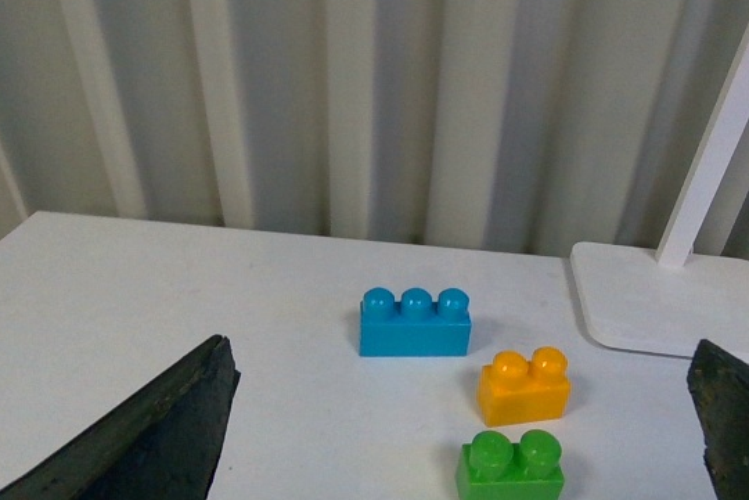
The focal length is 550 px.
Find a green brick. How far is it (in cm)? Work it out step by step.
Pixel: (504, 477)
Edges: (457, 474), (561, 471)
Size in pixels = √((561 - 457)² + (474 - 471)²) = 104 px
Physical size ≈ 6.8 cm
Distance from the camera = focal length · physical size / size in pixels = 550 · 6.8 / 104 = 36.0 cm
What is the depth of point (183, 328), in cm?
52.1
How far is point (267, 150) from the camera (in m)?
0.67
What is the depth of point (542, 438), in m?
0.36
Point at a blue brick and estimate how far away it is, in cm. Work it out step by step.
Pixel: (409, 327)
Edges: (360, 322), (470, 322)
Size in pixels = 470 - 360 = 110 px
Physical size ≈ 9.5 cm
Distance from the camera = focal length · physical size / size in pixels = 550 · 9.5 / 110 = 47.5 cm
